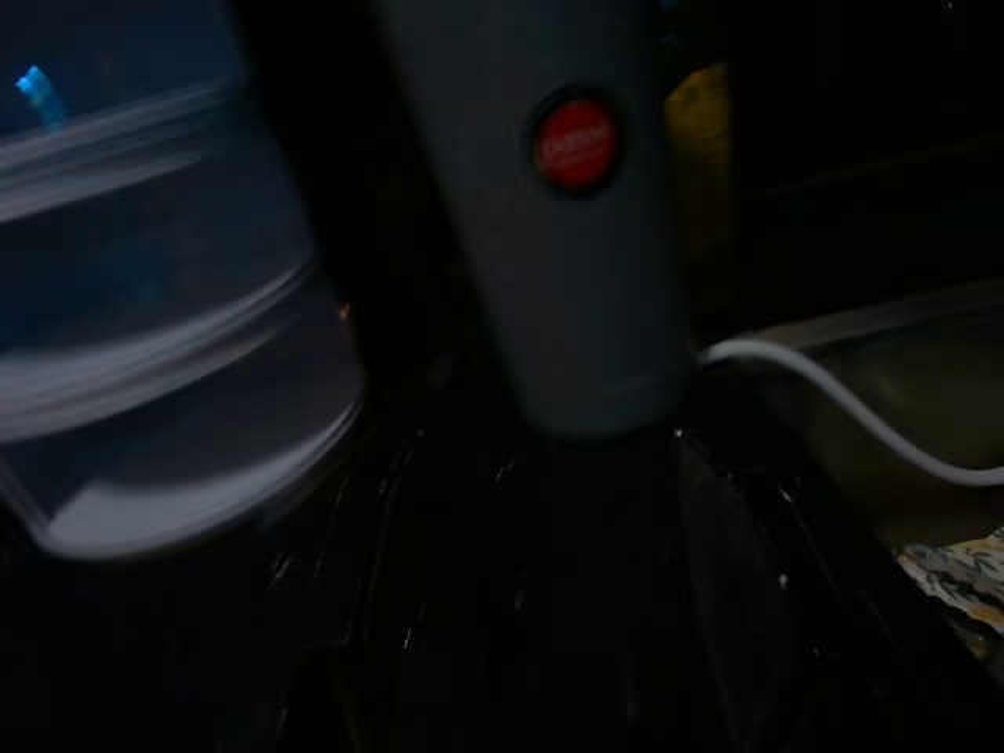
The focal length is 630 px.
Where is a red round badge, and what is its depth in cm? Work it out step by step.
Location: (576, 140)
Edges: (576, 98), (576, 192)
Apparent span = 192 - 98 = 94 px
Real span ≈ 4.0 cm
Distance = focal length · real span / apparent span = 630 · 4.0 / 94 = 26.8 cm
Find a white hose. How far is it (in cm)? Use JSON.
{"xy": [741, 349], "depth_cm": 40.3}
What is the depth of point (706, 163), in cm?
43.5
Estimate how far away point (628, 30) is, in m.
0.272
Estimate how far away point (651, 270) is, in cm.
32.1
